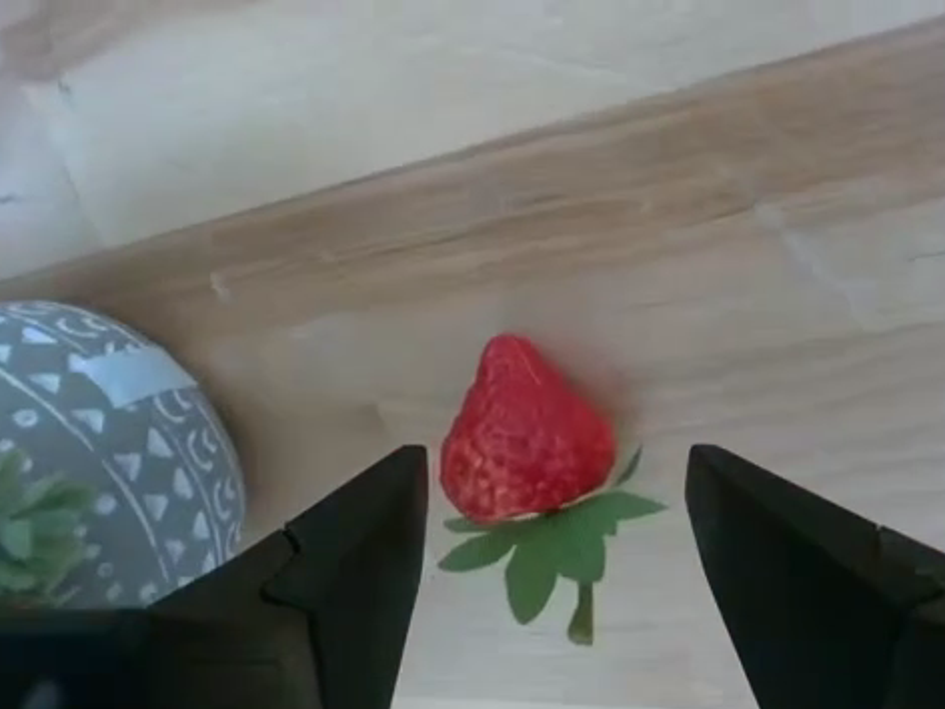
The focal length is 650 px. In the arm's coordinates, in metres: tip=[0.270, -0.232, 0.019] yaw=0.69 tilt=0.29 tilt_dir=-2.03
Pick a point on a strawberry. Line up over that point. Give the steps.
Strawberry: at (523, 439)
Where the gripper would land: (567, 467)
Error right in the picture ~ -0.008 m
Error up in the picture ~ 0.004 m
Picture right, in the arm's axes = (cos(yaw), sin(yaw)) = (cos(0.69), sin(0.69)) = (0.771, 0.637)
Picture up, in the arm's axes = (-sin(yaw), cos(yaw)) = (-0.637, 0.771)
Move = error right * picture right + error up * picture up = -0.008 * (0.771, 0.637) + 0.004 * (-0.637, 0.771) = (-0.009, -0.002) m
Goal = tip + move = (0.270, -0.232) + (-0.009, -0.002) = (0.261, -0.234) m
Distance to move = sqrt((-0.009)**2 + (-0.002)**2) = 0.009 m
Already lined up (within 0.02 m)? 0.009 < 0.02, so yes
